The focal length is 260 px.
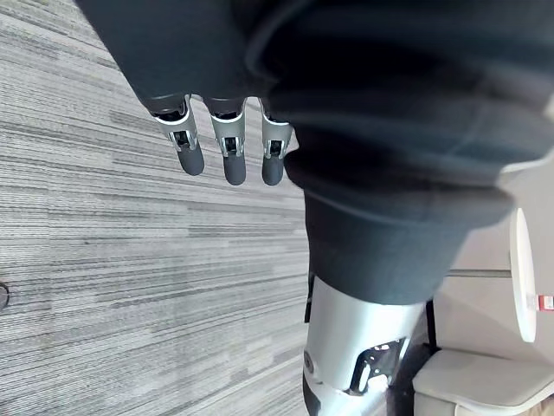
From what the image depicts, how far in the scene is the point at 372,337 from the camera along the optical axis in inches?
3.15

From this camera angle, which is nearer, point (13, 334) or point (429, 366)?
point (13, 334)

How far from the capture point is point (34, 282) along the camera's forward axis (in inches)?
18.19

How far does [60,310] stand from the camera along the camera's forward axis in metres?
0.483

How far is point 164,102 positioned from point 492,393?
5.127 feet

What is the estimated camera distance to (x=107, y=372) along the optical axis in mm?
525

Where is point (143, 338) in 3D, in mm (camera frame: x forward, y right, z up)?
(576, -306, -267)

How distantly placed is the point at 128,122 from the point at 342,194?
0.663 metres

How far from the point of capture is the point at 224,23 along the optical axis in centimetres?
6.1

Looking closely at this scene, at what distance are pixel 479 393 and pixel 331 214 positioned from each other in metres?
1.543

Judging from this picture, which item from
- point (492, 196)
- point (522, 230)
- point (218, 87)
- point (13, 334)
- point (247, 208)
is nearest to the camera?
point (492, 196)

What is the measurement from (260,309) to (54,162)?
24.05 inches

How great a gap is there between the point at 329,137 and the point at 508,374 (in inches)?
64.95

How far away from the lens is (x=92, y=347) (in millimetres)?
512

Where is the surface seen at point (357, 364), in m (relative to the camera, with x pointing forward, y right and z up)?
(0.085, 0.024, -0.048)

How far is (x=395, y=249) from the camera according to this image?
0.062 metres

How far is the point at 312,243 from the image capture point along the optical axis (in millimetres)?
81

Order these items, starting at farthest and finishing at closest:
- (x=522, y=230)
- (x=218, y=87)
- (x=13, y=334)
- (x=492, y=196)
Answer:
(x=522, y=230) → (x=13, y=334) → (x=218, y=87) → (x=492, y=196)

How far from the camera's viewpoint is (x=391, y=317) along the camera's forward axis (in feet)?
0.249

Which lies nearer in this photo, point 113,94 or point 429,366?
point 113,94

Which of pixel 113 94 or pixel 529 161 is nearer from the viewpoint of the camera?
pixel 529 161

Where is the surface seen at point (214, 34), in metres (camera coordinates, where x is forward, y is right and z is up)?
(0.063, -0.017, 0.044)

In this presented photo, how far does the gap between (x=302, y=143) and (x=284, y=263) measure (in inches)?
32.49
